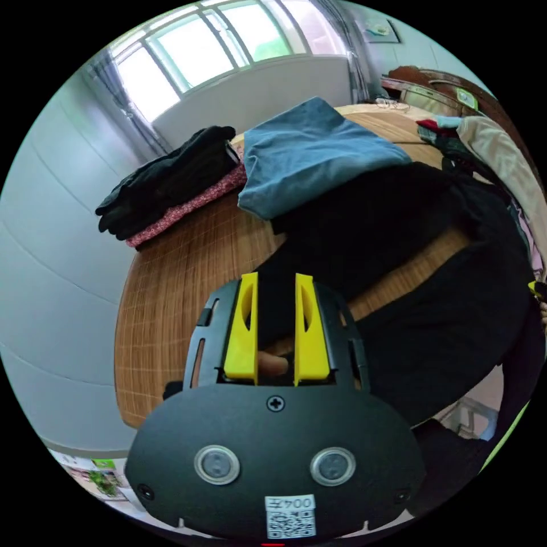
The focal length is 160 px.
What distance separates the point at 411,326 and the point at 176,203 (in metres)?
0.848

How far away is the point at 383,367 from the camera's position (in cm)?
21.6

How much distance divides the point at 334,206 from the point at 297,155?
0.578 feet

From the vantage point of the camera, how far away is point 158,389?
13.13 inches

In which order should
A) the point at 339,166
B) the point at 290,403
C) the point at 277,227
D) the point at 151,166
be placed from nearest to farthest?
the point at 290,403, the point at 339,166, the point at 277,227, the point at 151,166

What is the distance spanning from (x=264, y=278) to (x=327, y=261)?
0.144 meters

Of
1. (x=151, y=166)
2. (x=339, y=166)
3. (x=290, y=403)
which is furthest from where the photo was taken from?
(x=151, y=166)

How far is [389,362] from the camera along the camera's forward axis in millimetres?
216

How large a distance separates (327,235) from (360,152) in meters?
0.219

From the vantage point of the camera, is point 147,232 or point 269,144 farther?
point 147,232

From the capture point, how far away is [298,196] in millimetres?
292

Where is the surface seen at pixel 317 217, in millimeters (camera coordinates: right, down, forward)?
(92, -130, 324)

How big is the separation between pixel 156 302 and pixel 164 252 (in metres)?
0.241

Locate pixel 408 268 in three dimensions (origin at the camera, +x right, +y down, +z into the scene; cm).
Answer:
(30.4, -2.3, 28.8)

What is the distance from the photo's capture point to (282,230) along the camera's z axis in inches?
14.81

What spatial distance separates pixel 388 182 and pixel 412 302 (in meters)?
0.259

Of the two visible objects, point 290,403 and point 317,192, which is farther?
point 317,192

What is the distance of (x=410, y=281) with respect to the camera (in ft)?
0.906

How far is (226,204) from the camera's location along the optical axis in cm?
60.0

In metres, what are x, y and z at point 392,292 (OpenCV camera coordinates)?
(0.248, 0.028, 0.283)

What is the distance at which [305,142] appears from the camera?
361 millimetres

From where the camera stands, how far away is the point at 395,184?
0.260 metres

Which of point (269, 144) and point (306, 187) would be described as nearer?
point (306, 187)
